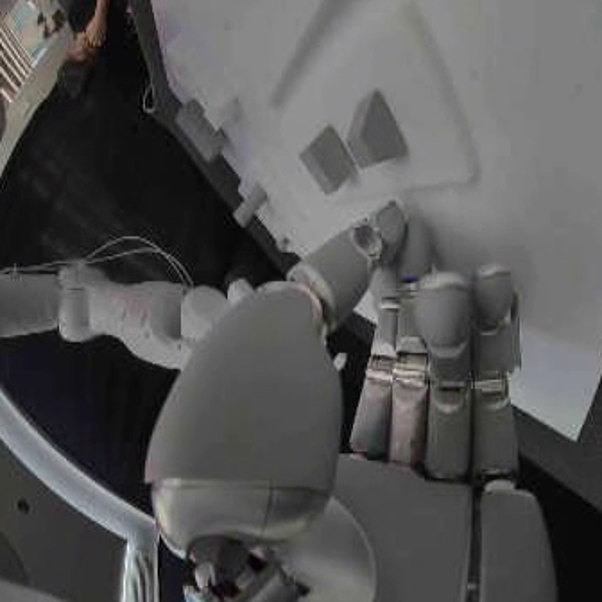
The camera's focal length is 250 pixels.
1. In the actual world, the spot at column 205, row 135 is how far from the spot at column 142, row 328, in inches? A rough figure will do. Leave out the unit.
11
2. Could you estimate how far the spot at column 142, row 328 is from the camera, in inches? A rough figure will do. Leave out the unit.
15
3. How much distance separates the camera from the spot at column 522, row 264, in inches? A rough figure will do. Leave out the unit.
3
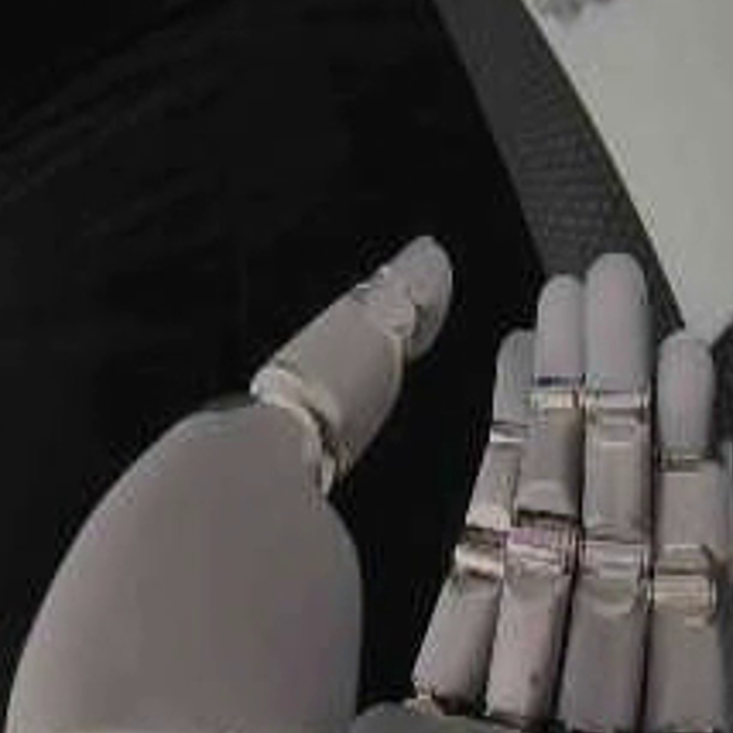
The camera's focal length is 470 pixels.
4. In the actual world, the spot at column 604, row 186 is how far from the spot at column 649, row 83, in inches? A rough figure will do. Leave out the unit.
3
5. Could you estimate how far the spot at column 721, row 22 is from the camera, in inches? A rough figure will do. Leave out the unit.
5
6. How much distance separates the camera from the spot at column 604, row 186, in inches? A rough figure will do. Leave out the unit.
9
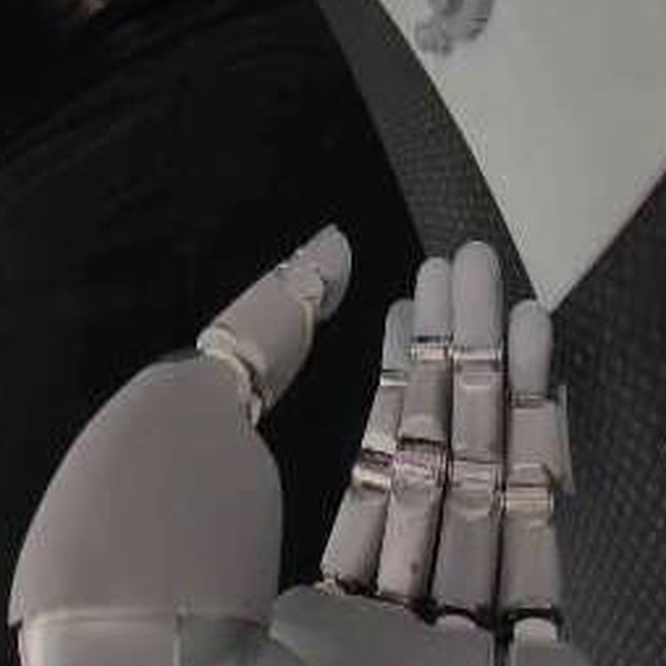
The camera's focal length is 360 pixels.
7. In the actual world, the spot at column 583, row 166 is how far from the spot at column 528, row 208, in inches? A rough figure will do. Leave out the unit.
2
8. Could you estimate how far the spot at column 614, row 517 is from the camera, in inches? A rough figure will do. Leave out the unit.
6
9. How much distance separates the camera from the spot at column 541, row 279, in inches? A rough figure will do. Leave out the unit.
7
